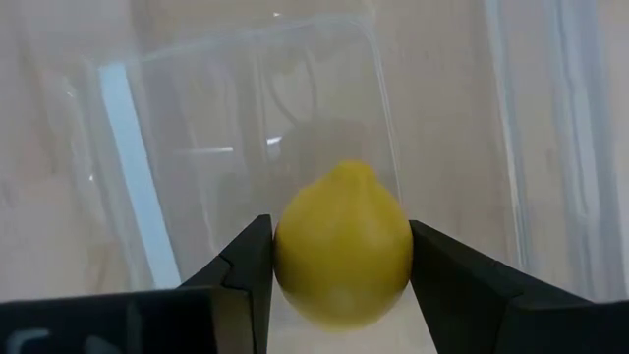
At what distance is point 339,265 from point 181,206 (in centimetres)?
8.2

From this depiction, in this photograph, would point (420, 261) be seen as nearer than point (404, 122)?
Yes

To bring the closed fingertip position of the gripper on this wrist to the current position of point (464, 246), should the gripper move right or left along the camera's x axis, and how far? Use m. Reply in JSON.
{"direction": "right", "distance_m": 0.031}

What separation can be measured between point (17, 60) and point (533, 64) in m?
0.21

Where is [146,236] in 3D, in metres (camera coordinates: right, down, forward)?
(-0.072, 0.024, 0.138)

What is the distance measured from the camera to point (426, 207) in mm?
131

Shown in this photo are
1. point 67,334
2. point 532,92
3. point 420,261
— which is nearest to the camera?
point 67,334

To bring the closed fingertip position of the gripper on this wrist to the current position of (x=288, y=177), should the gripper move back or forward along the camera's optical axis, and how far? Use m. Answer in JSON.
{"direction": "forward", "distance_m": 0.023}

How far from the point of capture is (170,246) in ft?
0.45

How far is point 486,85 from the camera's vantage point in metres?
0.12

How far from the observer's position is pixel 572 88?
0.12 m

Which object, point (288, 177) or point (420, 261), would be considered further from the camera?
point (288, 177)

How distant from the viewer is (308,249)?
0.09 m

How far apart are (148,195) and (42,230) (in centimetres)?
5.3

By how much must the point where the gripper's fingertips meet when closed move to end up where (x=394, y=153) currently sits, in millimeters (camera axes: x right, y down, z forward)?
(23, -29, 20)

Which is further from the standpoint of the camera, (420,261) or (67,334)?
(420,261)

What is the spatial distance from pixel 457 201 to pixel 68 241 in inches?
6.67

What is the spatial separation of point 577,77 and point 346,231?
0.377ft

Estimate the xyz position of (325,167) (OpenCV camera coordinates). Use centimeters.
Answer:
(0.5, -0.5, 13.1)

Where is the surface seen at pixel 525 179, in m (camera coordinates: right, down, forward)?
(0.086, 0.000, 0.128)

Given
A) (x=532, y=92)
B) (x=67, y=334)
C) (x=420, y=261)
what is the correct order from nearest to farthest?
(x=67, y=334)
(x=420, y=261)
(x=532, y=92)

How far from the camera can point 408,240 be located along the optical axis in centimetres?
9.3

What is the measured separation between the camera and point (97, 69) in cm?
13.1

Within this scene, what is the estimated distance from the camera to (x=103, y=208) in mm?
138

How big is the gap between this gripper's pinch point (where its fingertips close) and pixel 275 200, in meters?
0.04

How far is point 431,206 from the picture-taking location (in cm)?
13.1
